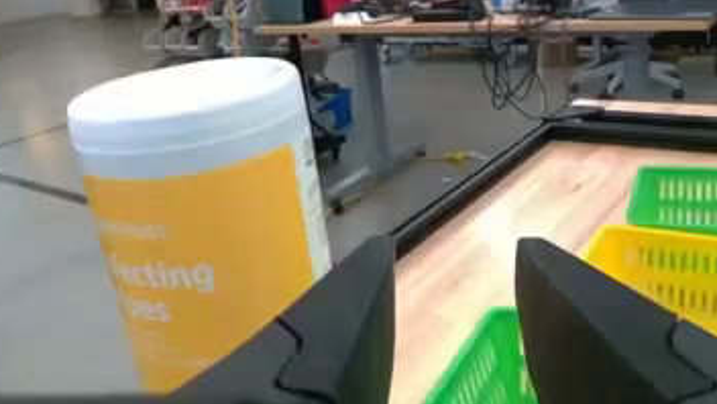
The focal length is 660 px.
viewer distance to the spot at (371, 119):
3.12 m
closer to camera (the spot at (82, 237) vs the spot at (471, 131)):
The spot at (82, 237)
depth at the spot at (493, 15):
2.23 m
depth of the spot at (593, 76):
3.64 m
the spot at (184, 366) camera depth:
0.31 m
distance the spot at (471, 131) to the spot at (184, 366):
3.41 m
